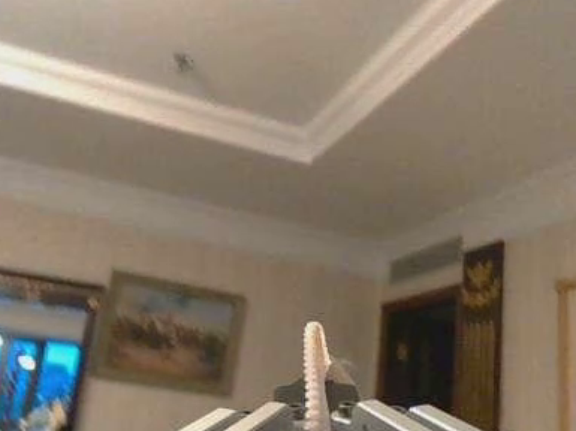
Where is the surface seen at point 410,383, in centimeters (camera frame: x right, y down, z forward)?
(79.7, 109.7, 377.8)

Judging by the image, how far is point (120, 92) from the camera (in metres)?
2.637

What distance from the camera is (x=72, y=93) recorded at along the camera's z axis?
256.8 centimetres

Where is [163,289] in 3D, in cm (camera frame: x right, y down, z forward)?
(-74.5, 44.6, 350.2)

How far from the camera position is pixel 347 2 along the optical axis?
2.005 metres

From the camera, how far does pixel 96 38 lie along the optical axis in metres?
2.335

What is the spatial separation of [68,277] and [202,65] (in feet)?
5.216

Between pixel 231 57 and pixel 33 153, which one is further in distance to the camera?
pixel 33 153

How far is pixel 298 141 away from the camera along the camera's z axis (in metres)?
2.912

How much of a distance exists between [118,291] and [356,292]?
1.571m

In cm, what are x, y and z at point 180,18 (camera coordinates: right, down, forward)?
(-39.0, -70.6, 217.3)

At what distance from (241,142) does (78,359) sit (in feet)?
4.986

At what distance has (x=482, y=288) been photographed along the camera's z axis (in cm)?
302.5

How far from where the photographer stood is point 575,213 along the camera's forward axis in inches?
102.69

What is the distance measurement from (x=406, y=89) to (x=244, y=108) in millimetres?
820

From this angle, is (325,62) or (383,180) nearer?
(325,62)

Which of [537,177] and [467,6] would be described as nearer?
[467,6]

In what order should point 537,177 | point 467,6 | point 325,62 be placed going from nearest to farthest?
point 467,6, point 325,62, point 537,177

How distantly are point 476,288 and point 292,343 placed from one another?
1.234 m

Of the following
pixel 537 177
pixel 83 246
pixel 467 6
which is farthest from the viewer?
pixel 83 246

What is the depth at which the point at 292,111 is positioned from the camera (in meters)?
2.722

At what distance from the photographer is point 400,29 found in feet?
6.887

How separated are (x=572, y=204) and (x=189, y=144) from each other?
1.793m
